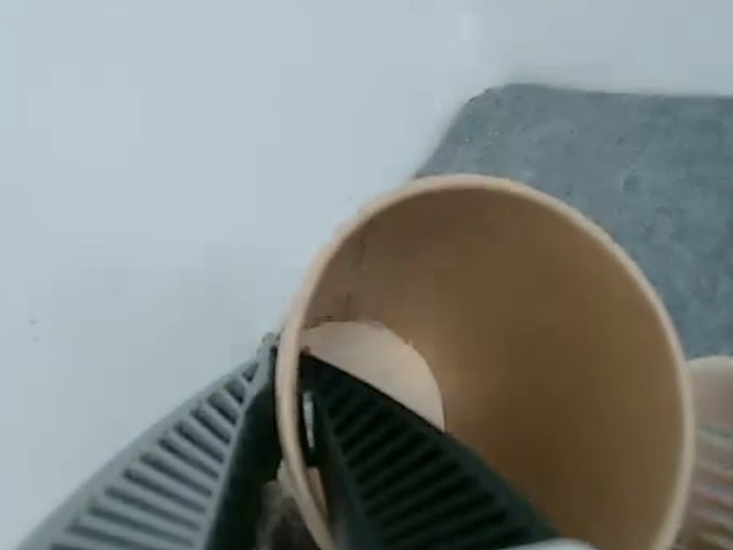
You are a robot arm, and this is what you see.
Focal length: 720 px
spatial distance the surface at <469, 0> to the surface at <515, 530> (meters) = 0.56
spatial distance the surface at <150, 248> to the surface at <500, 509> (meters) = 0.38
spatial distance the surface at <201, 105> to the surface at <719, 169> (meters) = 0.34
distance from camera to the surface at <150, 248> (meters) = 0.43
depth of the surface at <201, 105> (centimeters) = 44
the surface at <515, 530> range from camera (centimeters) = 9
